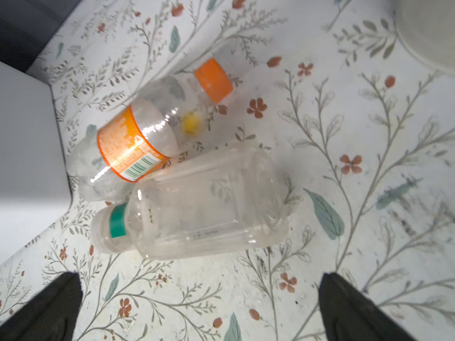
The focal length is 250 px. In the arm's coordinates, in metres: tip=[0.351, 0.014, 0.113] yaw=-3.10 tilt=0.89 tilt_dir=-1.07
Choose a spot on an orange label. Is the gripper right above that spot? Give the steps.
Orange label: at (139, 139)
Spot straight below the gripper: (265, 256)
Gap right in the picture ≈ -0.075 m
Gap up in the picture ≈ 0.080 m
Picture right, in the arm's axes = (cos(yaw), sin(yaw)) = (cos(-3.10), sin(-3.10)) = (-0.999, -0.042)
Picture up, in the arm's axes = (-sin(yaw), cos(yaw)) = (0.042, -0.999)
Move = gap right × picture right + gap up × picture up = -0.075 × (-0.999, -0.042) + 0.080 × (0.042, -0.999) = (0.078, -0.077) m
New position = tip + move = (0.351, 0.014) + (0.078, -0.077) = (0.429, -0.063) m
Length of the move = √(0.078² + (-0.077)²) = 0.110 m
Lined up (within 0.02 m)? 0.110 ≥ 0.02, so no
